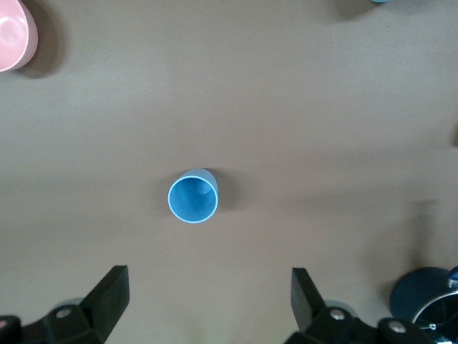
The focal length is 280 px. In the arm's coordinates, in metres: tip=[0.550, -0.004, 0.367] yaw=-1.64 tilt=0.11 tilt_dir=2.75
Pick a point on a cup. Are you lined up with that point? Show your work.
Cup: at (193, 195)
Where the gripper would land: (229, 162)
Gap right in the image ≈ -0.067 m
Gap up in the image ≈ -0.056 m
Image right, in the arm's axes = (cos(yaw), sin(yaw)) = (cos(-1.64), sin(-1.64)) = (-0.069, -0.998)
Image up, in the arm's axes = (-sin(yaw), cos(yaw)) = (0.998, -0.069)
Move = gap right * image right + gap up * image up = -0.067 * (-0.069, -0.998) + (-0.056) * (0.998, -0.069) = (-0.051, 0.071) m
New position = tip + move = (0.550, -0.004) + (-0.051, 0.071) = (0.499, 0.067) m
Distance to move = sqrt((-0.051)^2 + 0.071^2) = 0.087 m
Lined up (within 0.02 m)? 0.087 >= 0.02, so no
